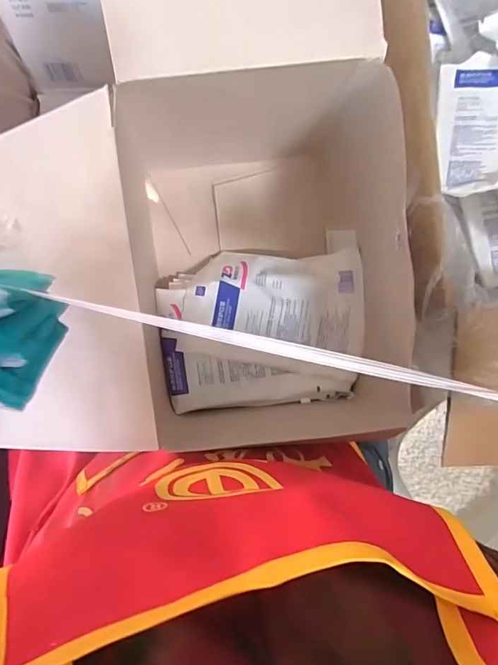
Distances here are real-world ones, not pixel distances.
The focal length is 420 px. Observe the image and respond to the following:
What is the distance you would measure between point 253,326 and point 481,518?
2.354ft

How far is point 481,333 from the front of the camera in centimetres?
49.3

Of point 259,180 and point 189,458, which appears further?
point 259,180

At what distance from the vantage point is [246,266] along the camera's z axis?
18.01 inches

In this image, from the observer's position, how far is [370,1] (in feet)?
0.96

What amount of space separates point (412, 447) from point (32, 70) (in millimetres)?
960

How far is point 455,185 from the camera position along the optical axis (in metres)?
0.57

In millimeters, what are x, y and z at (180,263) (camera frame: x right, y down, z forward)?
(-81, -77, 482)

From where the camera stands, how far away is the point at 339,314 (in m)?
0.44

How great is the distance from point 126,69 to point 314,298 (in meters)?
0.26

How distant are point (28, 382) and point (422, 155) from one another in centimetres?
52.4

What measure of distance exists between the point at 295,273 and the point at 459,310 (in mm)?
197

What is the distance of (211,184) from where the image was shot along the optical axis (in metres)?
0.48

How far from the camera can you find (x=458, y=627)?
15.9 centimetres

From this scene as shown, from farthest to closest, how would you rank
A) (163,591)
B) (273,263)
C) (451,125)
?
(451,125) > (273,263) > (163,591)

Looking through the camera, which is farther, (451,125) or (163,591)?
(451,125)

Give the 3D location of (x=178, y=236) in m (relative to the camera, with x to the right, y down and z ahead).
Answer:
(-0.083, -0.108, 0.481)

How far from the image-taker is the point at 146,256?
0.47 metres

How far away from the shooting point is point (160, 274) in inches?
18.78

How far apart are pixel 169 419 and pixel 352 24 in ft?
1.13

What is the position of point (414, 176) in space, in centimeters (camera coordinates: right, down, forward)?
(19.8, -18.8, 55.1)

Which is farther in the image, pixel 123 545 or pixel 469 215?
pixel 469 215

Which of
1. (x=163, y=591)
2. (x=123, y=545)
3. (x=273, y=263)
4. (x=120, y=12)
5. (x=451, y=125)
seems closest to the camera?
(x=163, y=591)
